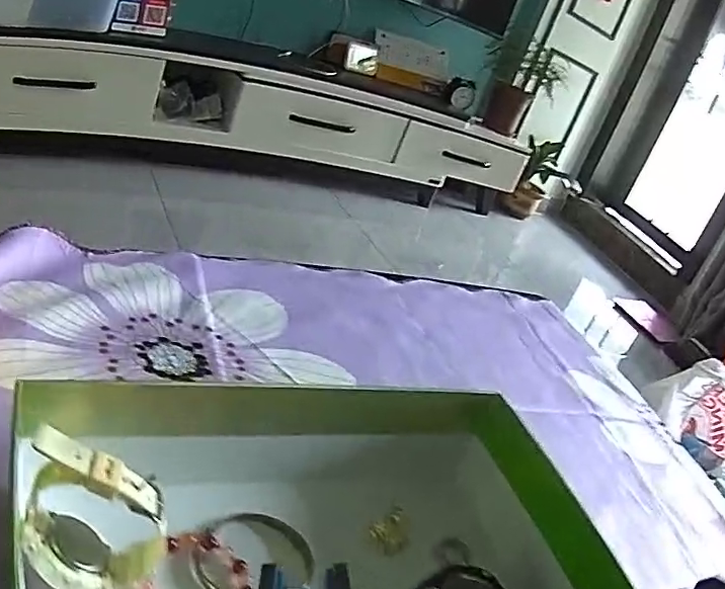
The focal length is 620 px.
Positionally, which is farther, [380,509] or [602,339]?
[602,339]

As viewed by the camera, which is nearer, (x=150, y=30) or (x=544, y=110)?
(x=150, y=30)

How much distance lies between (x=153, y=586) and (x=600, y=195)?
3167mm

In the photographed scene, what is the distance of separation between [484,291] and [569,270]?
6.159ft

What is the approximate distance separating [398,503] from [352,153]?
1.812 meters

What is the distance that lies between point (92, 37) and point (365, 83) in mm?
895

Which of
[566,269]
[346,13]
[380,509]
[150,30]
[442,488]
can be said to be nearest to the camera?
[380,509]

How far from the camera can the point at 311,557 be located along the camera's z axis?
294 millimetres

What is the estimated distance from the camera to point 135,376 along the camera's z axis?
373mm

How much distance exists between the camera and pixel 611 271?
8.825ft

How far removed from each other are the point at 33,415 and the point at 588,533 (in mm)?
281

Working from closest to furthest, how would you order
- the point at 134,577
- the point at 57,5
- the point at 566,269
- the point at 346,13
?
the point at 134,577
the point at 57,5
the point at 346,13
the point at 566,269

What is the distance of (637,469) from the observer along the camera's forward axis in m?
0.505

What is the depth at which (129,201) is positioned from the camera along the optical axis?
1566 mm

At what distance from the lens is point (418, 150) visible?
2171mm

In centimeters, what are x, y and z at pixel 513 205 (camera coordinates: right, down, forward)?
(66.0, -40.2, 266.5)

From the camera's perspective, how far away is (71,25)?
147.8 centimetres

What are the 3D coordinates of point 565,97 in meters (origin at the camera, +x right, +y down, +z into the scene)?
(0.921, -0.923, 2.643)

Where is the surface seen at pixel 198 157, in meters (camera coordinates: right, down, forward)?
(-0.509, -0.453, 1.922)

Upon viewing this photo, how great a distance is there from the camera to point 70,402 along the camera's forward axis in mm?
253

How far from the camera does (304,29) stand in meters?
2.053

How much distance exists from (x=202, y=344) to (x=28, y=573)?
8.65 inches

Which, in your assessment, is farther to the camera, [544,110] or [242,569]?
[544,110]
